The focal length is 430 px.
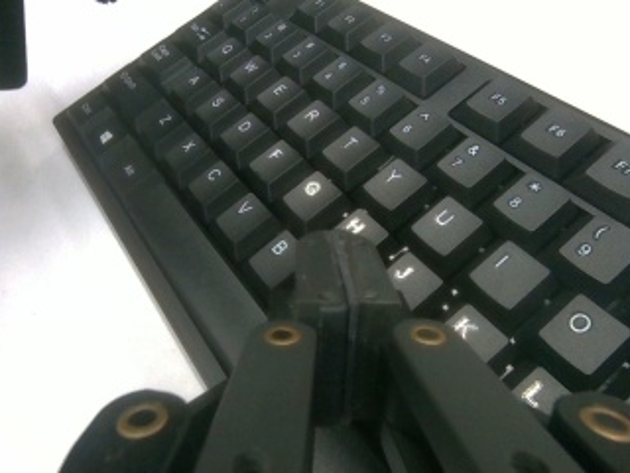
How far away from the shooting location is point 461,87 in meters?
0.138

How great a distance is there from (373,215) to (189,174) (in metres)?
0.063

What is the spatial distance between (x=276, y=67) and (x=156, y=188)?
65 mm

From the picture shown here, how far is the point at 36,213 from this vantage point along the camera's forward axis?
173 millimetres

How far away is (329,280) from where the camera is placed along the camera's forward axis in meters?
0.079

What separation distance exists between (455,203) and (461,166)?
1.2 cm

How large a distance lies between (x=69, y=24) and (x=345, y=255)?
10.19 inches

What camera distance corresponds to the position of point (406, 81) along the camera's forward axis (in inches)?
5.65

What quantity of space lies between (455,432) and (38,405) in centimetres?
13.5

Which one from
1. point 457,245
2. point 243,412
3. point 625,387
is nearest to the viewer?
point 243,412

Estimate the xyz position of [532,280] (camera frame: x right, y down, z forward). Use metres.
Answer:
(0.050, 0.010, 0.101)

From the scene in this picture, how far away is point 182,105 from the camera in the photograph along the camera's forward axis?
6.35 inches

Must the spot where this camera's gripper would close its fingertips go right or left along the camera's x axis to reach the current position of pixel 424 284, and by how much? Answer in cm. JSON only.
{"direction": "right", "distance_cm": 2.4}

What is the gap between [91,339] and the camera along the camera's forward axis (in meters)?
0.139

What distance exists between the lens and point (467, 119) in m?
0.131

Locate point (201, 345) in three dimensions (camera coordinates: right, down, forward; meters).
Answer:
(-0.031, 0.030, 0.115)

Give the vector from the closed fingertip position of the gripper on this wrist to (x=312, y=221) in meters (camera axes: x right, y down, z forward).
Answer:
(-0.004, -0.011, 0.009)

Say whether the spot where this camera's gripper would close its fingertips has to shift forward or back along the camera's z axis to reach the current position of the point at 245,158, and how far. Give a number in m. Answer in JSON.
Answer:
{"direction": "forward", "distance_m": 0.028}

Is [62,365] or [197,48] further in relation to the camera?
[197,48]

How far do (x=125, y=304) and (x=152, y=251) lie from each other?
2.6 centimetres

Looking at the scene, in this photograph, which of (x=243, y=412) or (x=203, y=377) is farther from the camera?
(x=203, y=377)

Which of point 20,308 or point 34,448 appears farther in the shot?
point 20,308

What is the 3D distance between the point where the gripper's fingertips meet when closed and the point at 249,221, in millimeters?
28

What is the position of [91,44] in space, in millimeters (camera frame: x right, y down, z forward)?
(-125, -108, 232)

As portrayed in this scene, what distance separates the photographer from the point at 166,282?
12.7 cm

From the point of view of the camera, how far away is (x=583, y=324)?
94 millimetres

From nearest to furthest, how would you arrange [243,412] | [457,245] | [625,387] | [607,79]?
[243,412], [625,387], [457,245], [607,79]
